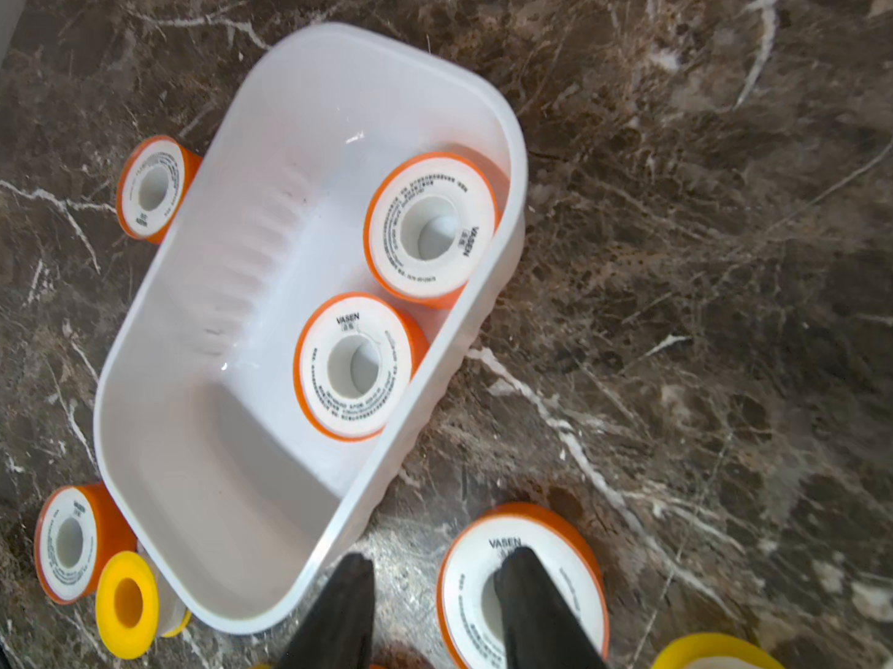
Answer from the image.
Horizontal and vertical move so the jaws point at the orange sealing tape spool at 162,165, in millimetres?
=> 199 to the left, 58 up
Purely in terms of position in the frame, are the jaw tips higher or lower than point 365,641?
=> Higher
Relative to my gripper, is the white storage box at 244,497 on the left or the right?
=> left
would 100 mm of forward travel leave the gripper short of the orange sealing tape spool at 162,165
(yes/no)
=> Yes
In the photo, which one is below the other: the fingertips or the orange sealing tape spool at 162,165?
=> The fingertips
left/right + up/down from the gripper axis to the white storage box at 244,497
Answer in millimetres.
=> 118 to the left, 106 down
